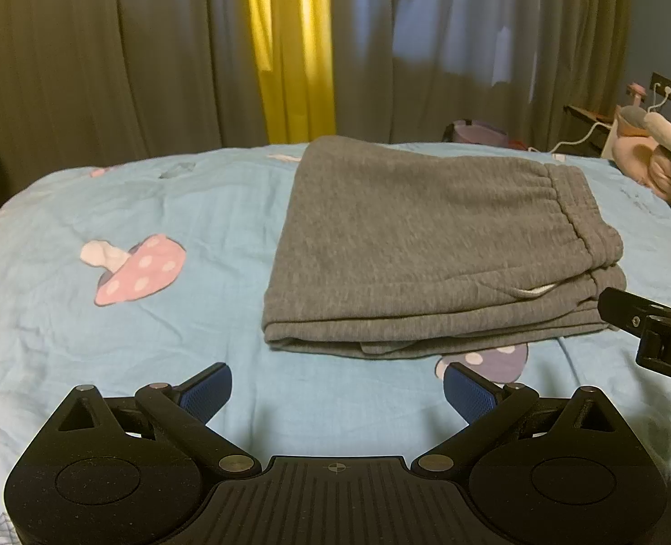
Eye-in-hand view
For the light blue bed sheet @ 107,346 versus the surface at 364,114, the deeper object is the surface at 364,114.
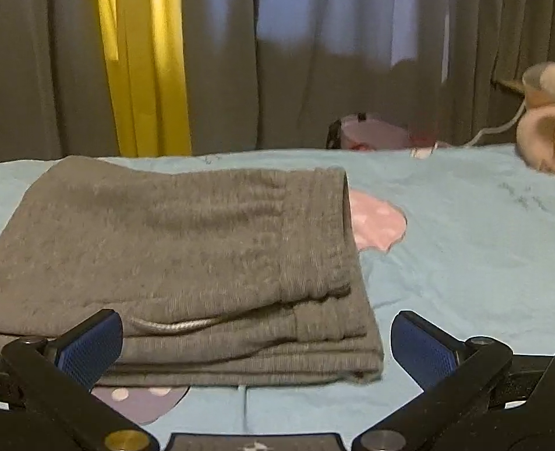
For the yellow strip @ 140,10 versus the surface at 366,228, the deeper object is the yellow strip @ 140,10.
